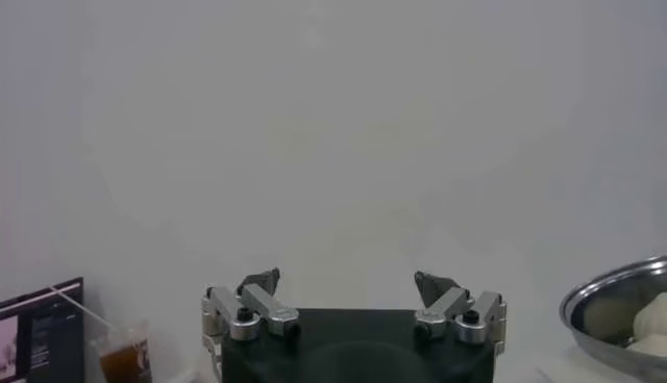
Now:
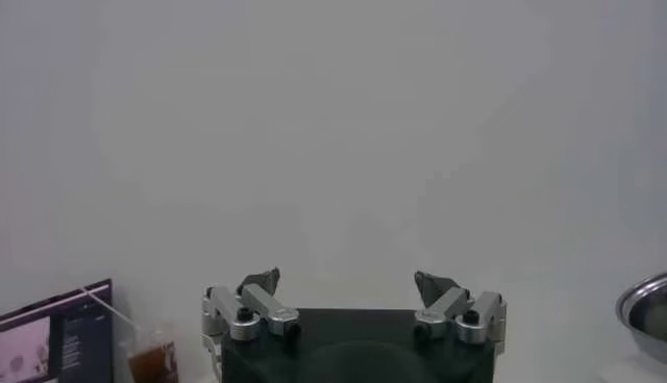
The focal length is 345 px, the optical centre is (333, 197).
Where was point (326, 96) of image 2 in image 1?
[302, 99]
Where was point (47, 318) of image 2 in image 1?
[15, 318]
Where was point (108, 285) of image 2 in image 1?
[80, 284]
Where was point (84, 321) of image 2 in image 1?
[54, 320]
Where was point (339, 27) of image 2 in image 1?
[315, 32]
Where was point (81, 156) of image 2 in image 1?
[53, 153]
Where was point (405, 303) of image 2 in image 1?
[376, 302]
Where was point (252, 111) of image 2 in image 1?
[229, 112]
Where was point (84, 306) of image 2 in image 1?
[54, 305]
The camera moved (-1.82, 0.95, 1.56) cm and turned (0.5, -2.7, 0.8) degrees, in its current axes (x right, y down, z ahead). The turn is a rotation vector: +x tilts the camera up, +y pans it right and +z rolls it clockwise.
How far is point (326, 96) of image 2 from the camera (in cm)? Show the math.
Match in image 1: (302, 99)
Lens distortion: small
Without the rotation = (302, 99) rotated by (-0.5, 2.7, -0.8) degrees = (317, 103)
Disparity in x = 317 - 326 = -9 px, too small to triangulate
Depth by eye ~ 65.7 cm
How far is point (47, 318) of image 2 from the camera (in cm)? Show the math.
Match in image 1: (15, 318)
Lens distortion: small
Without the rotation = (15, 318) rotated by (-0.5, 2.7, -0.8) degrees = (45, 321)
Disparity in y = 321 - 318 = 3 px, too small to triangulate
Depth by eye ~ 72.6 cm
